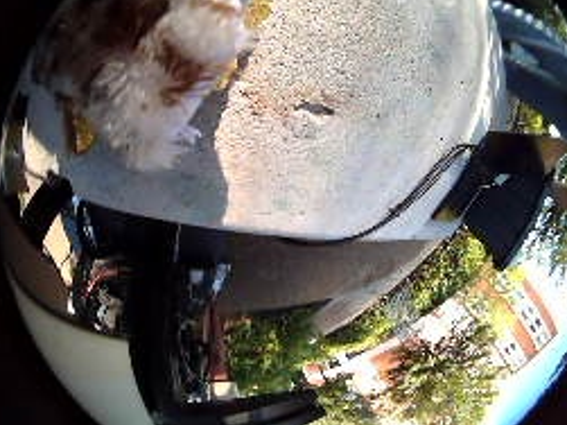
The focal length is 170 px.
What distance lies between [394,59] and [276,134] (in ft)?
0.360

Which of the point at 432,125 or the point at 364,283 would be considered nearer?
the point at 432,125

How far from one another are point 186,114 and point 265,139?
51 millimetres

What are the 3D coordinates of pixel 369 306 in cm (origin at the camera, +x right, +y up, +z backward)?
(207.6, -244.5, -373.8)

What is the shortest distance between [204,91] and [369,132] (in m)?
0.124

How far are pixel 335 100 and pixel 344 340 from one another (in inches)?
226.09

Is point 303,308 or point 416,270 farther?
point 416,270

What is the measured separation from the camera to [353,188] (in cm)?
16.1

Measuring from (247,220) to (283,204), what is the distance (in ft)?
0.114

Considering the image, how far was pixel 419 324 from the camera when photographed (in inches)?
131.26

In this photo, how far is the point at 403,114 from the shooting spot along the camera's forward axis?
0.113 meters

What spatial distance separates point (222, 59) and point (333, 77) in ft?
0.224

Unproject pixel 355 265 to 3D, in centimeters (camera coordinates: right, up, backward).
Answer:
(68.1, -52.9, -154.2)

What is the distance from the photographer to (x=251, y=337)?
1471mm

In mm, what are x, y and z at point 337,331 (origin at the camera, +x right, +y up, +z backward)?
(1467, -3536, -4338)

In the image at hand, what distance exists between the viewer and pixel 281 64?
7.4 centimetres

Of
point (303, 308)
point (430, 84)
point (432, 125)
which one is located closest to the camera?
point (430, 84)

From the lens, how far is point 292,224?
17.2 cm

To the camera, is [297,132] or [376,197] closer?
[297,132]

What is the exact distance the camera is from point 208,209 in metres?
0.132

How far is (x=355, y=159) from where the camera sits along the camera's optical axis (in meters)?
0.135

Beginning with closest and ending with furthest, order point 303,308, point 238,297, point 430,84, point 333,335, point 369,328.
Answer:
point 430,84 → point 238,297 → point 303,308 → point 369,328 → point 333,335

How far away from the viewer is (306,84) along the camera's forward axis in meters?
0.085
